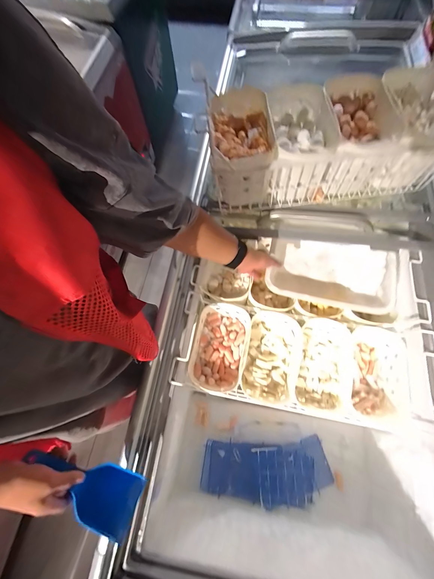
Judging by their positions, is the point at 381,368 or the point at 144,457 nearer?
the point at 144,457

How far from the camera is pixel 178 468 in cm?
79.5

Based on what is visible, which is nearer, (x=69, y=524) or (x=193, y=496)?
(x=193, y=496)

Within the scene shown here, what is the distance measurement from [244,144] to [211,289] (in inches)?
18.47

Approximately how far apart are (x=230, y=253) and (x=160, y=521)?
0.699m

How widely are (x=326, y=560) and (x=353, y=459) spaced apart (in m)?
0.315

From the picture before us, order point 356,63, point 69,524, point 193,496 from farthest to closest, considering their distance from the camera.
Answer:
point 356,63 → point 69,524 → point 193,496

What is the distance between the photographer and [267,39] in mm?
1547

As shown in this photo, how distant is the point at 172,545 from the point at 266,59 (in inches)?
99.44

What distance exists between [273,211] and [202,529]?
0.873 meters

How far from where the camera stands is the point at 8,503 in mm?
344

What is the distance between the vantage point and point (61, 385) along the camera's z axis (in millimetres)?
339

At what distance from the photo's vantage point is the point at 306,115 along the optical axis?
2.442 feet

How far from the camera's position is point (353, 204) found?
0.777 m

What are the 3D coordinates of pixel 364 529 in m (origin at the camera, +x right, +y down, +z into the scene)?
(0.437, 0.709, 0.701)

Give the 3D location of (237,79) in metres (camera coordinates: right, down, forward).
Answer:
(0.142, -1.437, 1.623)

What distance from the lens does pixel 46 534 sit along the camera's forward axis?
134.0cm

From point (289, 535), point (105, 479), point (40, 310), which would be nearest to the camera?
point (40, 310)

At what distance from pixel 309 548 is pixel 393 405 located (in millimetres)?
441

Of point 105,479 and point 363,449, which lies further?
point 363,449

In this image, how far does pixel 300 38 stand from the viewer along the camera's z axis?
1.530 m

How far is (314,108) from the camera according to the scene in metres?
0.703

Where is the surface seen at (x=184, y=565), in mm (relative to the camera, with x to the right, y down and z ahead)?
(-68, 571, 492)
